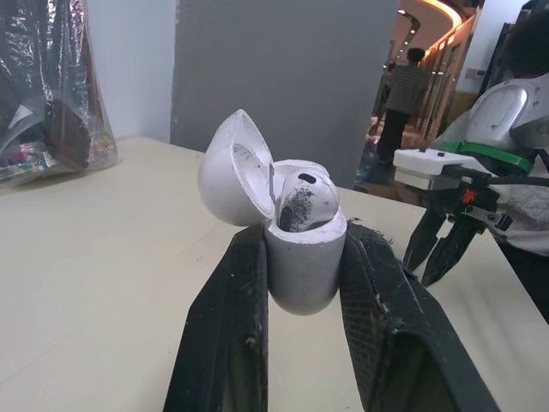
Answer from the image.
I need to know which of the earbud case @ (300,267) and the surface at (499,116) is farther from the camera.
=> The surface at (499,116) is the farther one.
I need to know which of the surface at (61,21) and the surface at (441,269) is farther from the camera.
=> The surface at (61,21) is the farther one.
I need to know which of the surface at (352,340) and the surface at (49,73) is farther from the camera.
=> The surface at (49,73) is the farther one.
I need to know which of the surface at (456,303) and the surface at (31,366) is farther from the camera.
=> The surface at (456,303) is the farther one.
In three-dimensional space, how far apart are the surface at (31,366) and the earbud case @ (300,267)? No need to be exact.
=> About 23 centimetres apart.
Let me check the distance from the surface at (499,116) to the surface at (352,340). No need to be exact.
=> The distance is about 29 centimetres.
